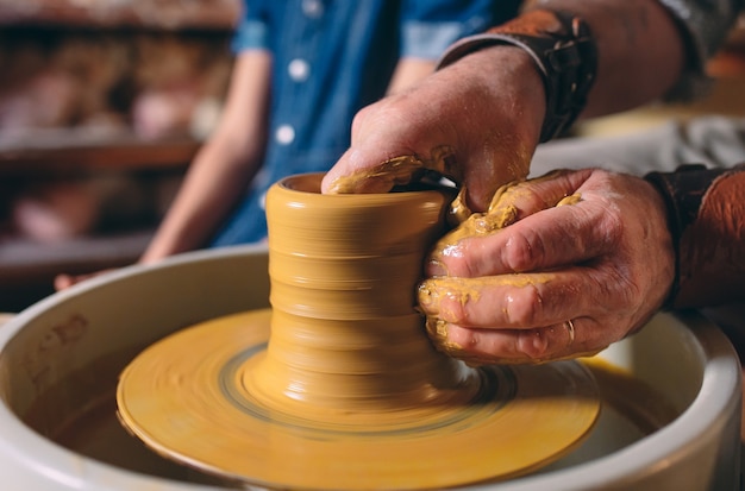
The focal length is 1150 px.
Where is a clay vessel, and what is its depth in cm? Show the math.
Pixel: (351, 302)
Edges: (318, 174), (361, 409)
Apparent size = √((361 − 318)² + (409 − 174)²) = 239 px
True size ≈ 13.0 cm
Distance from the camera = focal length × true size ÷ apparent size = 1150 × 13.0 ÷ 239 = 62.6 cm
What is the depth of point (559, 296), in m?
0.57
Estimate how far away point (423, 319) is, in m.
0.63
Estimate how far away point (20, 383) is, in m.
0.67
